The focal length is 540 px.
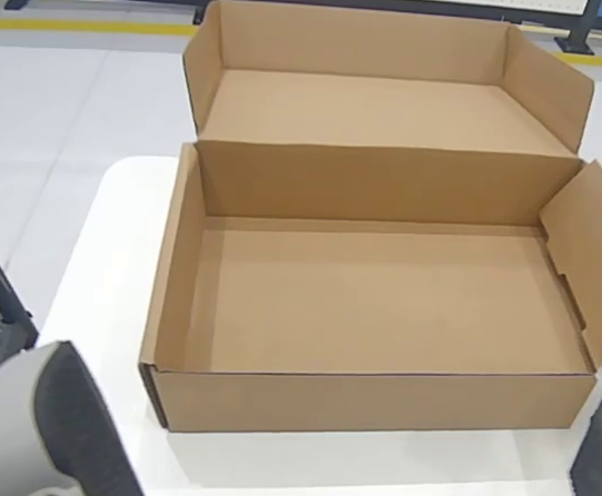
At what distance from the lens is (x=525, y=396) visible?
297 millimetres

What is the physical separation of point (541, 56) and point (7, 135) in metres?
1.406

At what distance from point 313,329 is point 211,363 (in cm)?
7.5

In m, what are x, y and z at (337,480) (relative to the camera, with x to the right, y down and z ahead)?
(0.021, 0.135, 0.292)

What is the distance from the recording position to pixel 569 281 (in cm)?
40.8

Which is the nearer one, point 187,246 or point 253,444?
point 253,444

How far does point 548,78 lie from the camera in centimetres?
51.0

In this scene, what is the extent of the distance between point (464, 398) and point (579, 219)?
0.670 ft

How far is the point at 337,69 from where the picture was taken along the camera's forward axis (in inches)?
22.81

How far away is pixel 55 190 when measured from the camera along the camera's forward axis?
133.8 centimetres

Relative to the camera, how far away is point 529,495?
29.0cm

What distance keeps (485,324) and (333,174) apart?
16.4 centimetres

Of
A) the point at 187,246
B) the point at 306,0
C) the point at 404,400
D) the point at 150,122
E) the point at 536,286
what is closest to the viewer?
the point at 404,400

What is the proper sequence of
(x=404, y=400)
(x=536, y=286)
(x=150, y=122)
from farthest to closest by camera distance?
1. (x=150, y=122)
2. (x=536, y=286)
3. (x=404, y=400)

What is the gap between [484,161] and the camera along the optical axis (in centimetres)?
43.5

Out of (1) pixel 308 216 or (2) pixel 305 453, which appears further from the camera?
(1) pixel 308 216

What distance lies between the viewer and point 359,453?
30.6 centimetres

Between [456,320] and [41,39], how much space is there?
1.946 metres

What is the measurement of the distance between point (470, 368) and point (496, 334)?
0.137 feet

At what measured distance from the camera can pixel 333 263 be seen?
0.423 meters

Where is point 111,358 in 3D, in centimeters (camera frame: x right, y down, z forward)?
(-12.8, 7.3, 35.4)

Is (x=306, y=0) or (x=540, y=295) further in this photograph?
(x=306, y=0)

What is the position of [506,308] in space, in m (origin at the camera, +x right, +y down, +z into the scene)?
(0.157, 0.045, 0.400)
